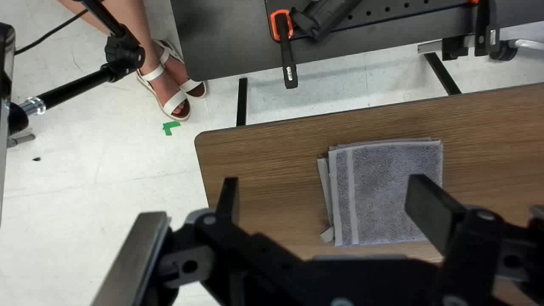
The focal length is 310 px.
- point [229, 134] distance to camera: 52.9 centimeters
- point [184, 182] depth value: 136.2 centimeters
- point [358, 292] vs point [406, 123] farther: Point [406, 123]
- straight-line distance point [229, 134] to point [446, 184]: 37.3 centimeters
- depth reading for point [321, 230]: 56.5 centimeters
